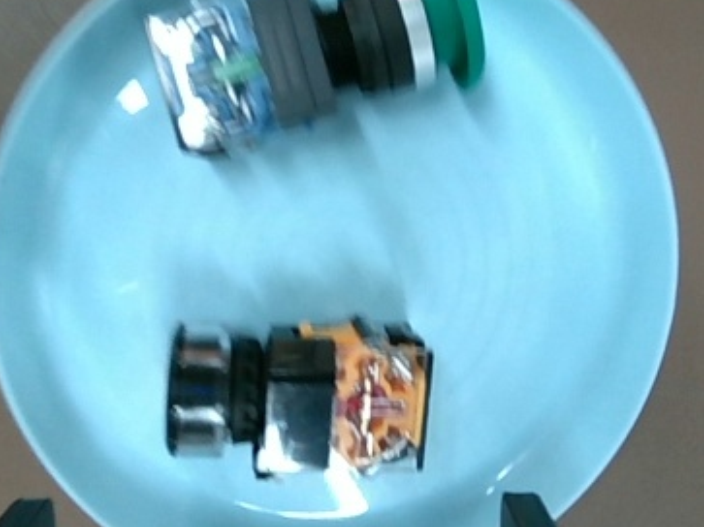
Given the gripper's current pointing direction, how far ahead of the fingertips is the light blue plate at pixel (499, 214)?
(A) 2.7 centimeters (B) 5.6 centimeters
B

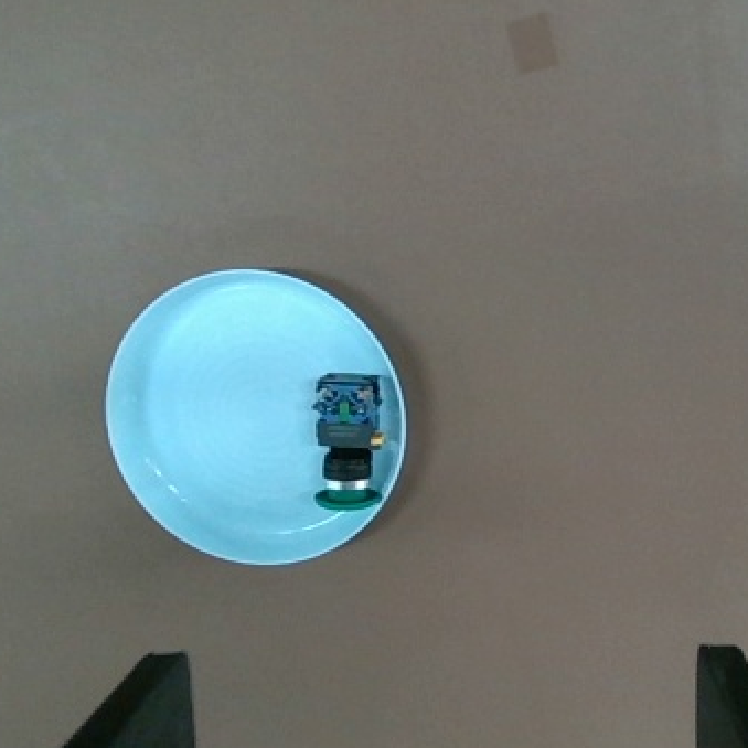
Given the gripper's current pointing direction, how far ahead of the fingertips is the light blue plate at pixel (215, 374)?
(A) 16.6 centimeters (B) 36.3 centimeters
B

